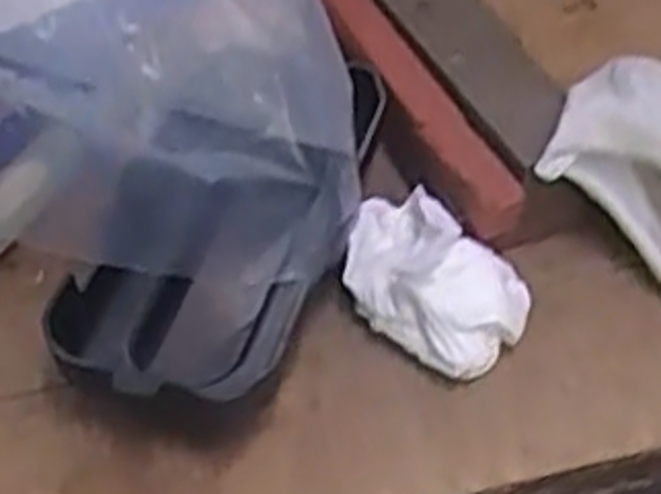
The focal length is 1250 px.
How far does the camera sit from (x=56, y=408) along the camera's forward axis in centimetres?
28.4

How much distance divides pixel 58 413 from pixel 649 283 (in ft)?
0.468

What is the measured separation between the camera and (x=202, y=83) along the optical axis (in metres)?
0.315

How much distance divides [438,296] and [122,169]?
0.265 feet

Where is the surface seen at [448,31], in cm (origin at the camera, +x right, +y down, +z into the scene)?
(3.0, -5.6, 32.2)

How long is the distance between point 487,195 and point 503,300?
2.5 cm

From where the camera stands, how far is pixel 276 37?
0.316 meters

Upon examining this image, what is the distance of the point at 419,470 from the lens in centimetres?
27.3

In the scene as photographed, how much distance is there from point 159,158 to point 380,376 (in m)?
0.072

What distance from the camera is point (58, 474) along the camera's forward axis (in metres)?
0.272

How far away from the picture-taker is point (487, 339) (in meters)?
0.282

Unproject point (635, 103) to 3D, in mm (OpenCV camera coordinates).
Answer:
(75, -35, 302)

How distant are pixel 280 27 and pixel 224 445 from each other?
0.105 m

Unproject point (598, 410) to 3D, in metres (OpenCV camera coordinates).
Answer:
(0.060, 0.037, 0.278)

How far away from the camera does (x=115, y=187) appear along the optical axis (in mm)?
300

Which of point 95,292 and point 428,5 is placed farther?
point 428,5

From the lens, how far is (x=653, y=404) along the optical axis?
0.280 m

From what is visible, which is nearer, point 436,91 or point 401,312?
point 401,312

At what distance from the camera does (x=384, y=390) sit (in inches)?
11.36

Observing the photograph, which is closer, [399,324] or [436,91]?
[399,324]
